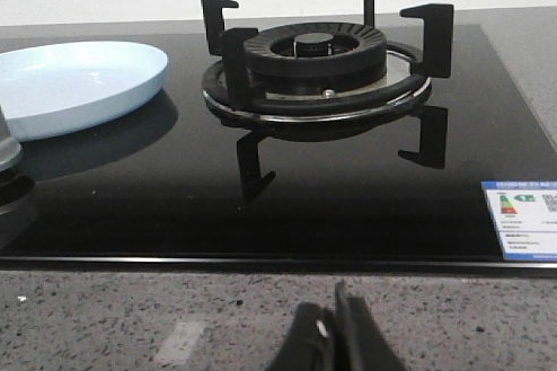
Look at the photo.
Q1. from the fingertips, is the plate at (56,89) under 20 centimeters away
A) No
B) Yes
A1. A

